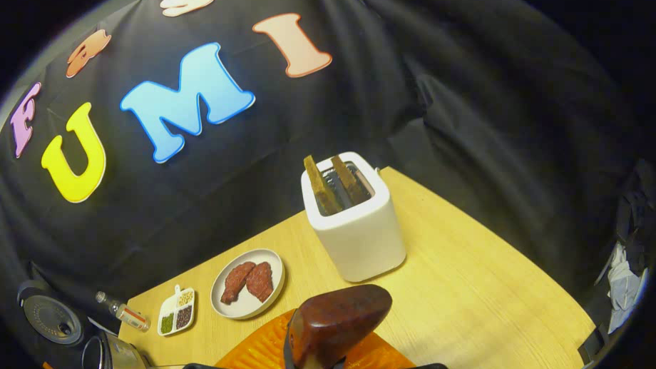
Prompt: From the camera, how far is pixel <197, 203>? Reply in plain English.
Response: Close to 622mm.

Prompt: Ranking pixel <278, 282> and pixel <254, 188> by distance from the camera, which comes out farther? Reply in plain English.
Response: My answer is pixel <254, 188>.

Prompt: Which is closer: pixel <409, 332>, pixel <446, 340>? Reply in plain English.
Response: pixel <446, 340>

Prompt: Estimate the distance that separates pixel <301, 76> and pixel <254, 188>. Reply in plain English.
Response: They're about 429mm apart.

Prompt: Could you estimate how far pixel <301, 76> is from the camera? Reply in plain English.
Response: The depth is 651mm.

Prompt: What is the distance between pixel <426, 173> and pixel <197, 203>, measured point to point? Reply in plain English.
Response: The distance is about 794mm.

Prompt: Pixel <426, 173> is less than 300mm from camera, true? Answer yes or no.
Response: No.

